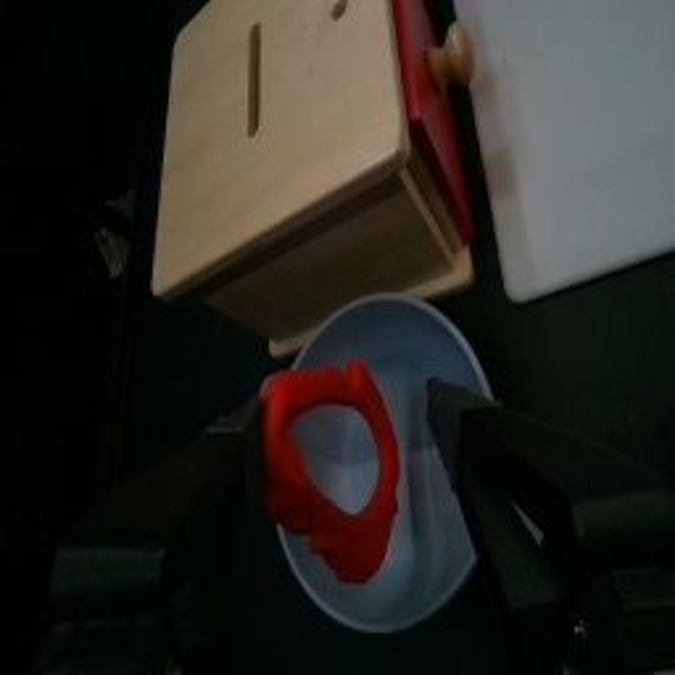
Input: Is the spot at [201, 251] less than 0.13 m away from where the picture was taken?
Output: nope
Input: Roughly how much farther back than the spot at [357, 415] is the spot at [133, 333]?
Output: 0.151 m
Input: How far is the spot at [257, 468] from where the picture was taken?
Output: 0.133 m
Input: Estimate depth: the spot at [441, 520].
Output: 0.207 m
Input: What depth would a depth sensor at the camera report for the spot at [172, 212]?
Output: 0.221 m
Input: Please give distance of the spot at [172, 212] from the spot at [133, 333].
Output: 0.215 m
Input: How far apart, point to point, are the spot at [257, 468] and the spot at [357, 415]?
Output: 0.121 m
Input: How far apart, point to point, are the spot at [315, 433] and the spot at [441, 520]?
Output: 0.078 m
